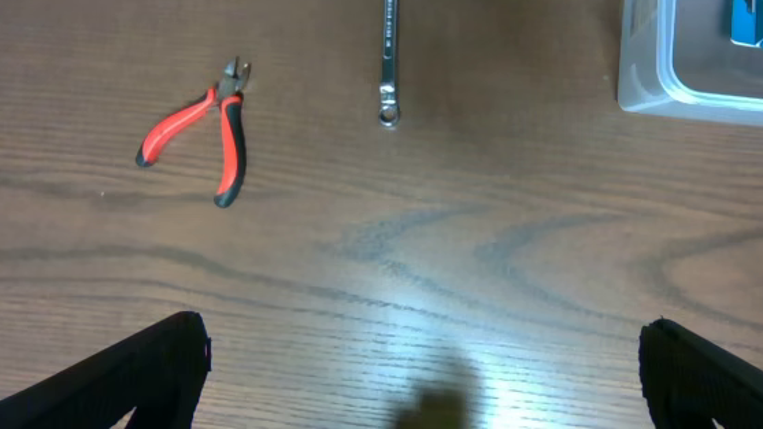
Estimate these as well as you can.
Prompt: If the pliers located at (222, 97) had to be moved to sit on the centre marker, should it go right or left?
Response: Right.

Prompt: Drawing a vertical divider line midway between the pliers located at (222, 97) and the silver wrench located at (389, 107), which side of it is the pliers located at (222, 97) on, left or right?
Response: Left.

